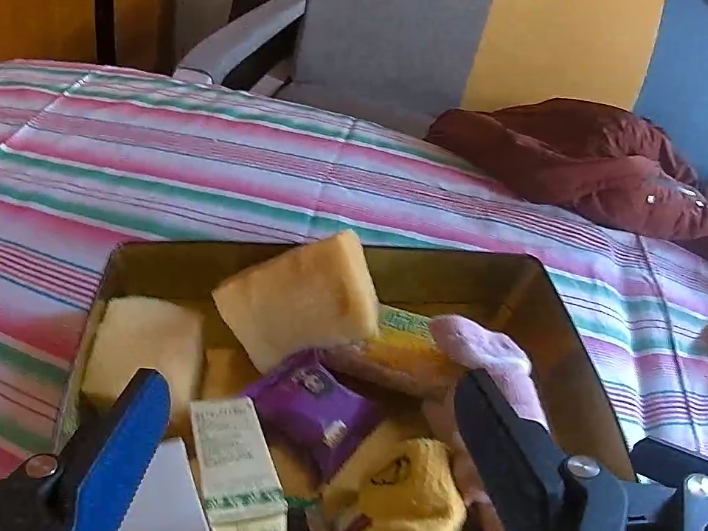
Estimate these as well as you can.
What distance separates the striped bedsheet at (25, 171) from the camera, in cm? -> 34.7 cm, roughly.
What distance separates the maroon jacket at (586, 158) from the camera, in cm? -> 36.1 cm, roughly.
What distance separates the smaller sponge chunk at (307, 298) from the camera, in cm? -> 21.9 cm, roughly.
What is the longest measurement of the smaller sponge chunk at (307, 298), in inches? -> 2.9 in or so.
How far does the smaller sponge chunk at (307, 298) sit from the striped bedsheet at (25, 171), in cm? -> approx 30.2 cm
